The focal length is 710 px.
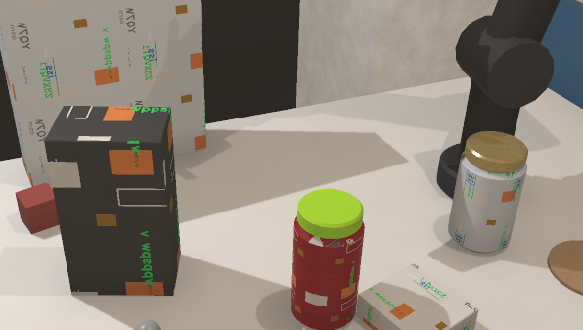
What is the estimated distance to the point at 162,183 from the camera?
598 mm

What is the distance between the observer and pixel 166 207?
61.1 centimetres

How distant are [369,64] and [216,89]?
123.6cm

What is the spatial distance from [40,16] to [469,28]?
45.0 cm

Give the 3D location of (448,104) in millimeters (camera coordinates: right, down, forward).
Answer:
(227, -88, 1019)

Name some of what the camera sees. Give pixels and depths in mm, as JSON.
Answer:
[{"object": "block", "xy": [37, 208], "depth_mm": 728}, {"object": "box", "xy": [417, 314], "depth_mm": 616}, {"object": "jar", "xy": [327, 259], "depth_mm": 583}]

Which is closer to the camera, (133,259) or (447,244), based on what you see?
(133,259)

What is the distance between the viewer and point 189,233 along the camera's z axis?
29.42 inches

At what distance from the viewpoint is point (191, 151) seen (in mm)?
884

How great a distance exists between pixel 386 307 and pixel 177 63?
0.38 meters

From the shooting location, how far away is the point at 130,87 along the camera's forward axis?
2.633 feet

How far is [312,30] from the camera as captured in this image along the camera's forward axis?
2061 millimetres

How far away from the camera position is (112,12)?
749 millimetres

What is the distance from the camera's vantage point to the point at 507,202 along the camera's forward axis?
69.4cm

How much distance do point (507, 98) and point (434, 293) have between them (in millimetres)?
227

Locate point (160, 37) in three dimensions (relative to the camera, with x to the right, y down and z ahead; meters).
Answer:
(-0.146, -0.143, 0.790)
